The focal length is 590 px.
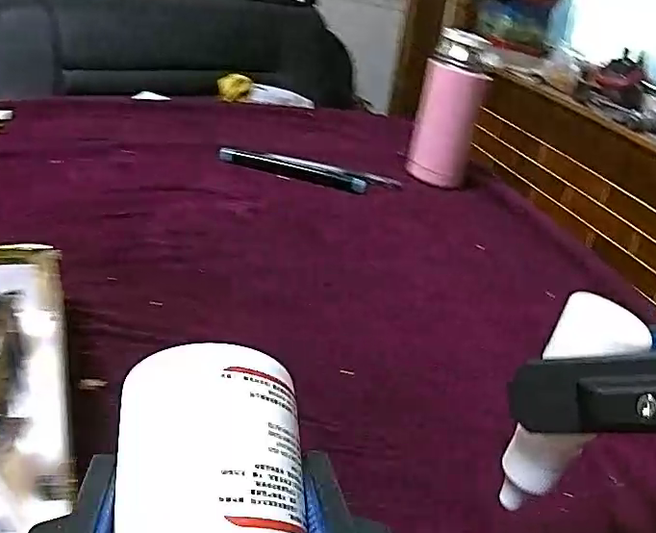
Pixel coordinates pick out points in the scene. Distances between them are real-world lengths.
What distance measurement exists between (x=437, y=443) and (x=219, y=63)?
1.457 meters

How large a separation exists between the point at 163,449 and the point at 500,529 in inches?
8.60

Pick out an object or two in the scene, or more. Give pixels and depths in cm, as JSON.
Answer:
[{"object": "pink flask", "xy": [445, 117], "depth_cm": 63.4}, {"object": "dark pen", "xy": [291, 169], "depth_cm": 59.2}, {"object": "white pill bottle", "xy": [211, 472], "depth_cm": 8.3}, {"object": "gold-rimmed white box", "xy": [47, 261], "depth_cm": 29.5}, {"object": "maroon tablecloth", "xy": [297, 271], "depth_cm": 42.1}, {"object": "wooden cabinet", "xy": [633, 193], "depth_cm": 104.9}]

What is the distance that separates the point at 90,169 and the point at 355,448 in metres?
0.378

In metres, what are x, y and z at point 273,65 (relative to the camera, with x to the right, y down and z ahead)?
(-0.137, -0.578, 1.632)

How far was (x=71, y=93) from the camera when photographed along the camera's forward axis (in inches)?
54.20

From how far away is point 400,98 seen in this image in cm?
187.4

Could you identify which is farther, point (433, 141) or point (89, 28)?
point (89, 28)

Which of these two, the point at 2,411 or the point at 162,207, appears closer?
the point at 2,411

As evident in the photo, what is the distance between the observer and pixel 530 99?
4.226ft

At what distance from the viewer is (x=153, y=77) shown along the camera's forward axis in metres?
1.473

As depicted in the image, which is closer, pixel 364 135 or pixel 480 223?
pixel 480 223

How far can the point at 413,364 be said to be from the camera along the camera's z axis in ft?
1.159

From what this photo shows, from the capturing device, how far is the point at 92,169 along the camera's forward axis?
1.694 feet

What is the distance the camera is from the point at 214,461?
8.5cm

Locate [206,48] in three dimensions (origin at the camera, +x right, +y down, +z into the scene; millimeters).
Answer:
(-311, -605, 1528)

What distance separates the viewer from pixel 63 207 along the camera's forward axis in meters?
0.436

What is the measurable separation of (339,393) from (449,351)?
3.80 inches
